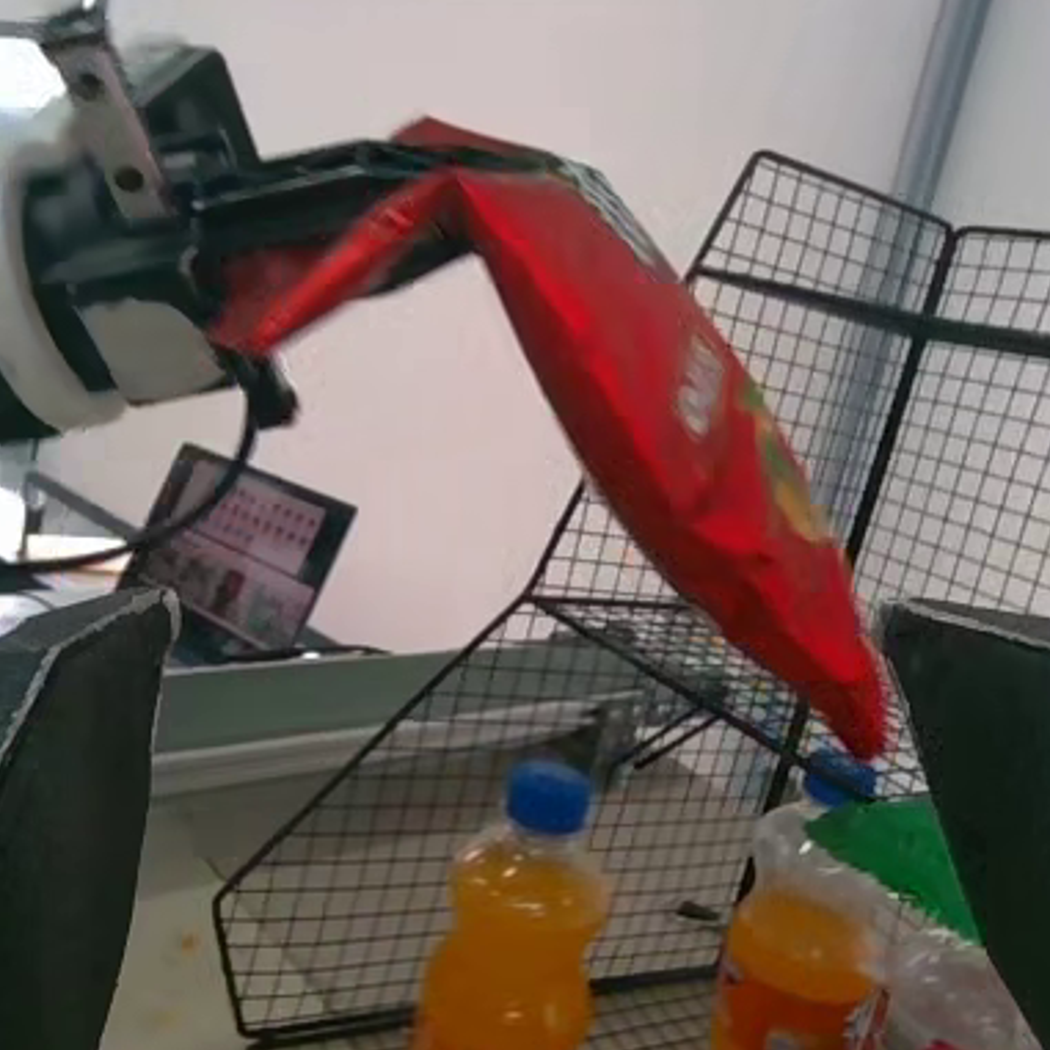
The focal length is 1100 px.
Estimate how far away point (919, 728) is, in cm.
9.9
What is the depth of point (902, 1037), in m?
0.37
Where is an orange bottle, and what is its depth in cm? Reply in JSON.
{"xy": [502, 1021], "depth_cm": 35.3}
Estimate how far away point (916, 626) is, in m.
0.10
